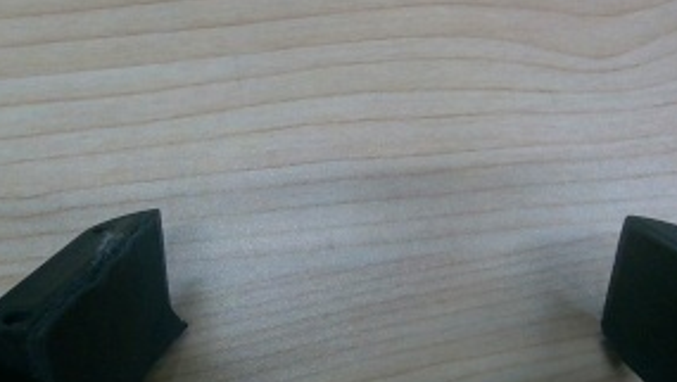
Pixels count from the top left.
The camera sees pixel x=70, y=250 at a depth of 7.5 cm.
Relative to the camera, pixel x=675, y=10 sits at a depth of 14.2 cm.
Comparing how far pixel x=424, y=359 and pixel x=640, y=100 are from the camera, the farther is pixel x=640, y=100.
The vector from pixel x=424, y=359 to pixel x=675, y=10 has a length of 12.0 cm.
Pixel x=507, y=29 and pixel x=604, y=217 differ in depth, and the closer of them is pixel x=604, y=217.
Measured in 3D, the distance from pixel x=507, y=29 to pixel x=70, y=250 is 11.6 cm.
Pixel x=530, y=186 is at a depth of 11.5 cm.
